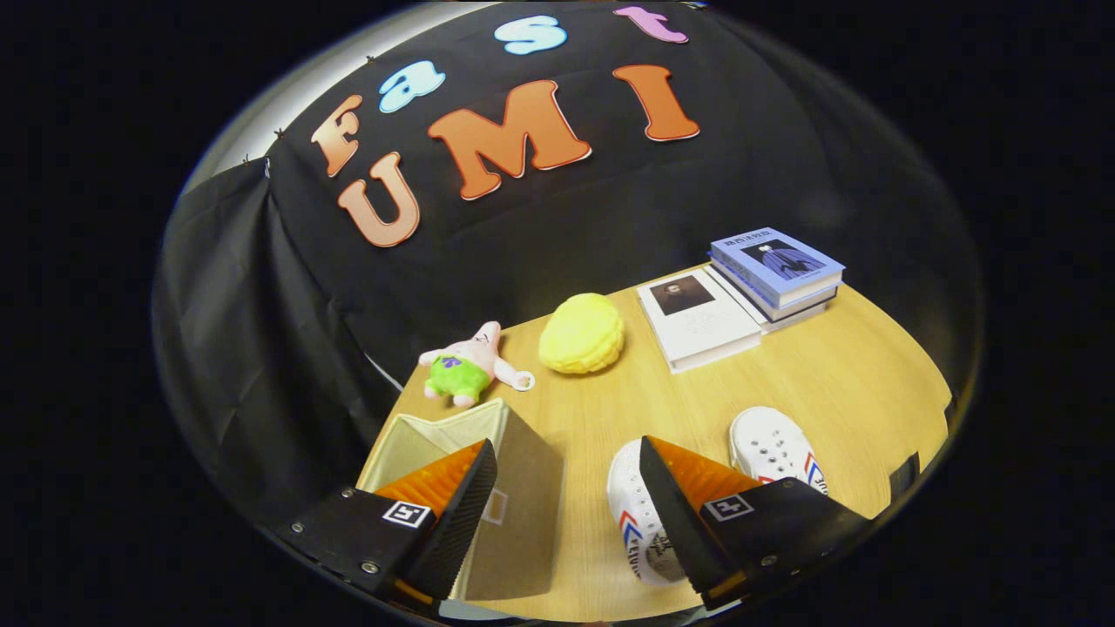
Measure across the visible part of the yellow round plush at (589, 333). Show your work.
True span ≈ 13.8 cm
Edges: (542, 333), (623, 333)
Span in pixels = 623 - 542 = 81 px
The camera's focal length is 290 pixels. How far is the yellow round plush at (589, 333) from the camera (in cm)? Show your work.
Depth = focal length × true span / span in pixels = 290 × 13.8 / 81 = 49.4 cm
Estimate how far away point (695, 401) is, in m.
0.37
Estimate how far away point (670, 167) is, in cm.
62.6
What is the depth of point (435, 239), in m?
0.76
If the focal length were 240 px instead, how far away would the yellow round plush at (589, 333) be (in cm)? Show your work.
Depth = focal length × true span / span in pixels = 240 × 13.8 / 81 = 40.9 cm
